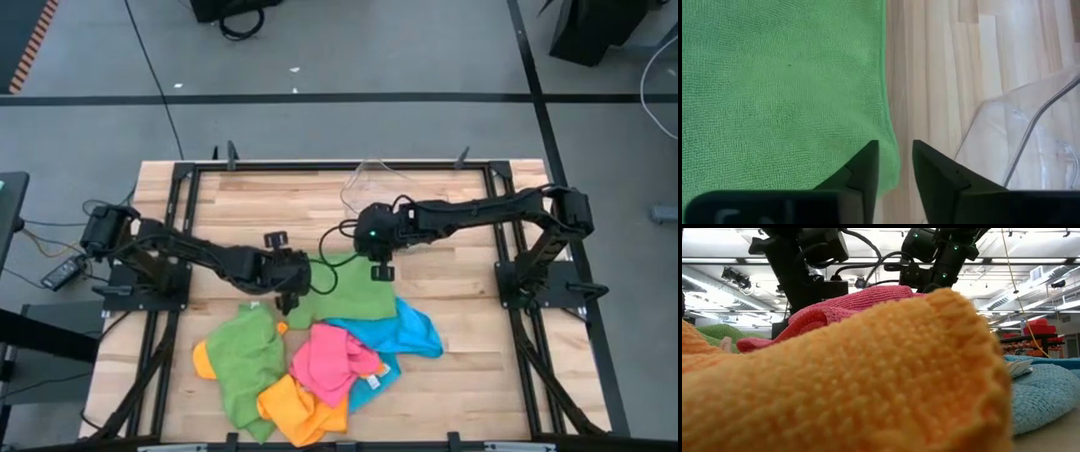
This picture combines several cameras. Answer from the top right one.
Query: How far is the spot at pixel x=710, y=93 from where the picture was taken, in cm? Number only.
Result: 16.0
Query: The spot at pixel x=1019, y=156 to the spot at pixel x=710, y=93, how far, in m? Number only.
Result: 0.311
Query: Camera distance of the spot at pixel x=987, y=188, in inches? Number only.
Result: 2.3
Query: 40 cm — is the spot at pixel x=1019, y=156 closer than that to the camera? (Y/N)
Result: Y.
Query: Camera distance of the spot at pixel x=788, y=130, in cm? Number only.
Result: 17.3
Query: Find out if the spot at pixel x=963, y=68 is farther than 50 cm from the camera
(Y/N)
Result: N.
